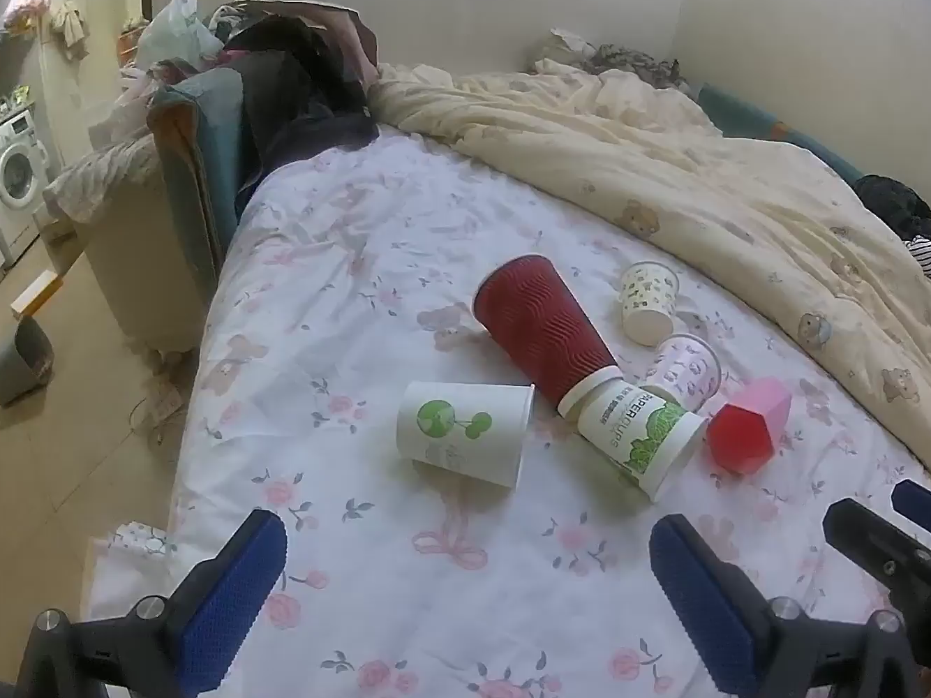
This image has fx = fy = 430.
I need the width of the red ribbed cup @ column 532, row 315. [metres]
About 0.072m.

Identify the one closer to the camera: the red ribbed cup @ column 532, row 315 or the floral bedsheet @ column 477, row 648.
The floral bedsheet.

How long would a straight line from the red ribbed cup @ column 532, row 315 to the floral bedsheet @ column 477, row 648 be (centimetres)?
About 24.3cm.

